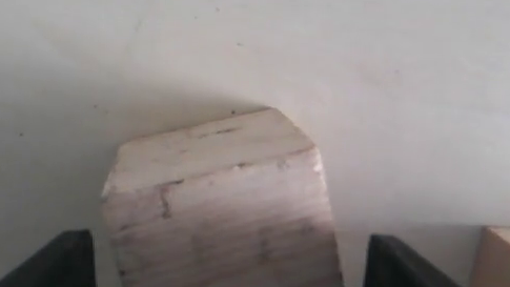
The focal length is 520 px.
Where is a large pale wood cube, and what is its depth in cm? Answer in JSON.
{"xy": [217, 208], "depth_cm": 11.6}
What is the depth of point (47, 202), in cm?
16.1
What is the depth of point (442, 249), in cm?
18.2
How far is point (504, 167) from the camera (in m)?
0.18
